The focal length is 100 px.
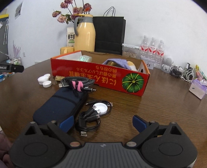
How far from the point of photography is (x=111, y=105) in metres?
0.217

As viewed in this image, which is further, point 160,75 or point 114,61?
point 160,75

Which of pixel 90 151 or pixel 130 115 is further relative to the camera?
pixel 130 115

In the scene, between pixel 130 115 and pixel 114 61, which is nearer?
pixel 130 115

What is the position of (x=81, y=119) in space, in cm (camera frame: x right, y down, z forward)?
(-3.9, 4.5, 15.9)

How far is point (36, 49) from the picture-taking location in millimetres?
1010

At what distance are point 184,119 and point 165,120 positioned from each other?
0.076m

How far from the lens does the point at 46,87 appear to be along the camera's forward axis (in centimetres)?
26.0

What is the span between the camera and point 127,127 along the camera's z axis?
0.170 meters

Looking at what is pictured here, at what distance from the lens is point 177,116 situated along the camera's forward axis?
0.202 m

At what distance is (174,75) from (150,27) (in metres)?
0.404

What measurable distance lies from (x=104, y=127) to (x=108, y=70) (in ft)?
0.496

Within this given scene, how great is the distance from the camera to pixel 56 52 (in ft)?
3.034

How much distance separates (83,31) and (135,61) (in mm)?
361

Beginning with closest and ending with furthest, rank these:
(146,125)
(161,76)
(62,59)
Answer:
1. (146,125)
2. (62,59)
3. (161,76)

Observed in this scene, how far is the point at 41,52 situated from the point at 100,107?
128.1cm

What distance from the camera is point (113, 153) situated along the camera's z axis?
0.048m

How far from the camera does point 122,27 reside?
0.522 m

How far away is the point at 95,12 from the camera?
1.981 ft

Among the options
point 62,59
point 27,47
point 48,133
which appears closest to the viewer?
point 48,133

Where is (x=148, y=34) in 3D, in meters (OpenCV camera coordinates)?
(0.336, -0.447, 0.574)

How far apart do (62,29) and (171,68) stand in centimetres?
108.7

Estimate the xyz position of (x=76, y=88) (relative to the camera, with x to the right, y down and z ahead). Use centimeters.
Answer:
(-5.7, -1.1, 20.0)
